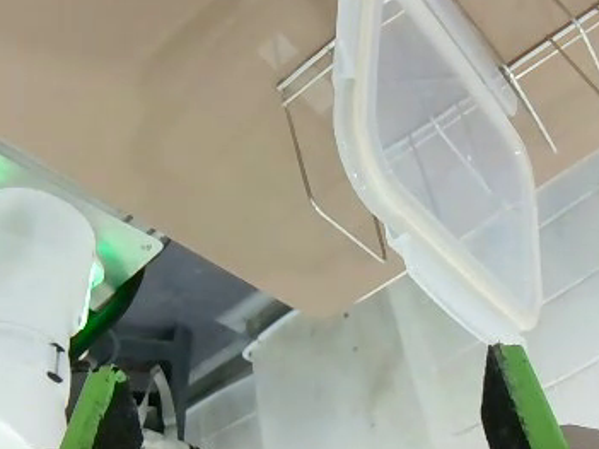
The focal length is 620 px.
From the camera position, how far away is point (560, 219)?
1530 millimetres

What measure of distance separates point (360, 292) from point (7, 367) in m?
0.32

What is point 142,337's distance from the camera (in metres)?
2.17

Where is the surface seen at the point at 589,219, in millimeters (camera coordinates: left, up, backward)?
(-737, 15, -1467)

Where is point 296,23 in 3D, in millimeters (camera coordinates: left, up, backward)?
(3, 112, -335)

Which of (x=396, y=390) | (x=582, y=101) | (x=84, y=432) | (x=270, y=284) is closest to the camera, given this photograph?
(x=84, y=432)

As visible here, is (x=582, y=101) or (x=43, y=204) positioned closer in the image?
(x=582, y=101)

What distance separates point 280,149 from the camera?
0.40m

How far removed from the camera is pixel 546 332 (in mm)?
1437

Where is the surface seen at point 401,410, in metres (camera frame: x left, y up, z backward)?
(-0.281, -0.516, -1.657)

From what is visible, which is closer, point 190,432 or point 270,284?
point 270,284

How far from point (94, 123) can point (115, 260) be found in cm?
33.0

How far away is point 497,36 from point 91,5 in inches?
9.28

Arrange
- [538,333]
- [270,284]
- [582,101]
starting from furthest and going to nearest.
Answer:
1. [538,333]
2. [270,284]
3. [582,101]

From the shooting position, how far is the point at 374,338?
1.83 m

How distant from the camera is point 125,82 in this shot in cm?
35.0

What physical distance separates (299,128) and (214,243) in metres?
0.12

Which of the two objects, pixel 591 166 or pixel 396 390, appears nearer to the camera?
pixel 591 166

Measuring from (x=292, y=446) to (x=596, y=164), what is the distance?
1.25 meters

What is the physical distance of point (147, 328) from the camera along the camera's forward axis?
2145 millimetres

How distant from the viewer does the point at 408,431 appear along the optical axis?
1.61 meters

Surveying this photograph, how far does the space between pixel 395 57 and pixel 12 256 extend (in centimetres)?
41.4

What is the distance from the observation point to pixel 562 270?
57.96 inches
